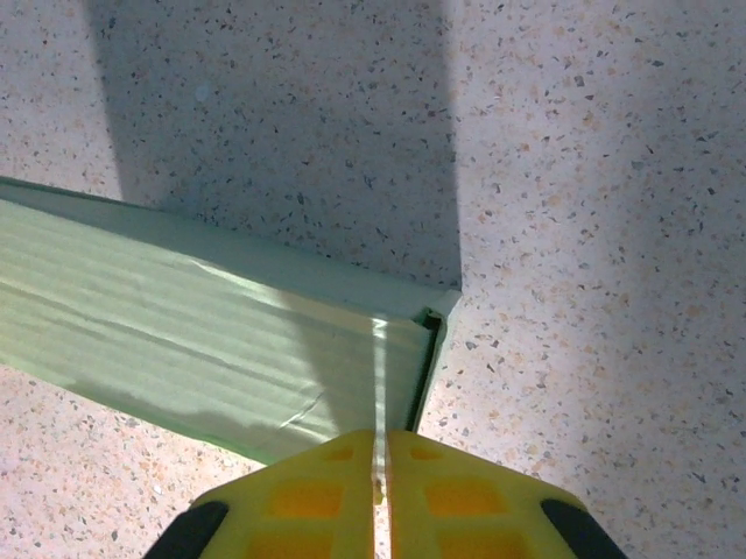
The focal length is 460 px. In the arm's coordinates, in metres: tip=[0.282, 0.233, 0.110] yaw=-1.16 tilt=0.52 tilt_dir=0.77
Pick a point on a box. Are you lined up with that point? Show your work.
Box: pixel (258, 348)
Going straight down, the gripper lands at: (428, 372)
Offset right in the picture ≈ -0.024 m
Offset up in the picture ≈ 0.022 m
Picture right, in the arm's axes = (cos(yaw), sin(yaw)) = (cos(-1.16), sin(-1.16)) = (0.399, -0.917)
Picture up, in the arm's axes = (-sin(yaw), cos(yaw)) = (0.917, 0.399)
Move = offset right * picture right + offset up * picture up = -0.024 * (0.399, -0.917) + 0.022 * (0.917, 0.399) = (0.011, 0.031) m
New position = tip + move = (0.282, 0.233) + (0.011, 0.031) = (0.293, 0.264) m
Distance to move = sqrt(0.011^2 + 0.031^2) = 0.033 m
Lined up (within 0.02 m)? 0.033 >= 0.02, so no
